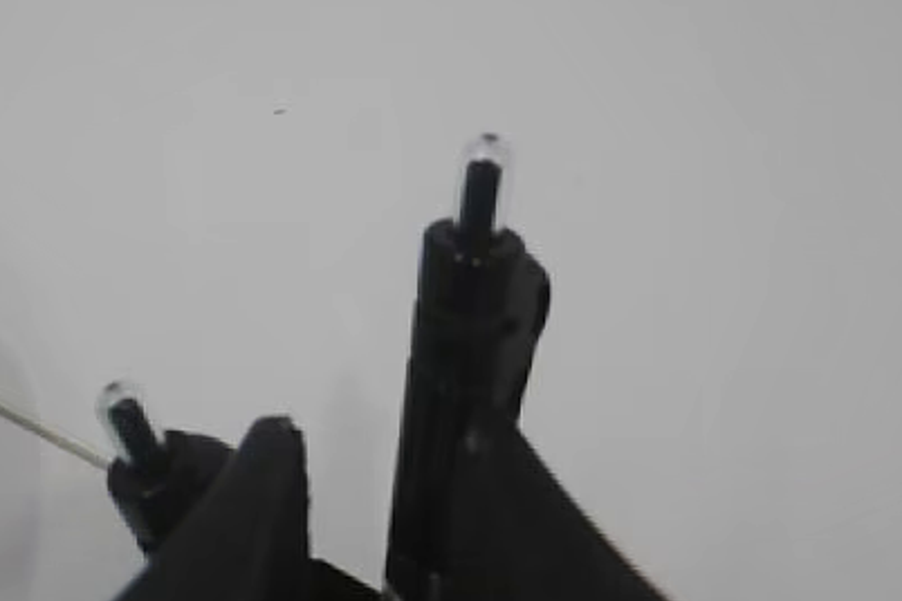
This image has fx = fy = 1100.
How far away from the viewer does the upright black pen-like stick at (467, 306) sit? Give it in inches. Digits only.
4.6

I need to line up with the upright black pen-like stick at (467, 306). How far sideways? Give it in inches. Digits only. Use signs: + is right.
0.4

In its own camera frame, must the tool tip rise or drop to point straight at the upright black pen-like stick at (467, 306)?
up

